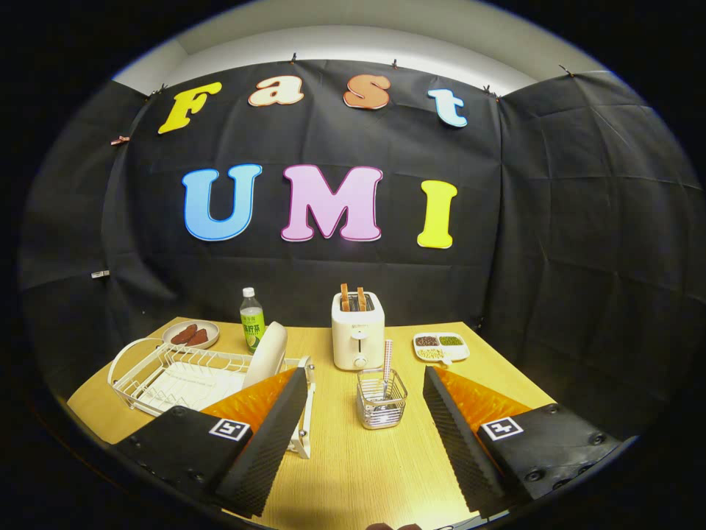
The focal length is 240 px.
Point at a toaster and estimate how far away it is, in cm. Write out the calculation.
Position in the image: (355, 324)
Endpoints: (331, 332), (384, 330)
Span in the image = √((384 - 331)² + (332 - 330)²) = 53 px
Physical span ≈ 11.4 cm
Depth = focal length × physical span / span in the image = 240 × 11.4 / 53 = 51.6 cm
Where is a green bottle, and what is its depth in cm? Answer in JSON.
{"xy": [251, 310], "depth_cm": 53.2}
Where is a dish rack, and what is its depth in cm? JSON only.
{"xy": [185, 376], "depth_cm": 38.8}
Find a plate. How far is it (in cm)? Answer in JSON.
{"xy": [202, 324], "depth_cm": 64.8}
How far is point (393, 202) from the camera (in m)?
0.838
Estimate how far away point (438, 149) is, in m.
0.837
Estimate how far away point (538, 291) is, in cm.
80.4
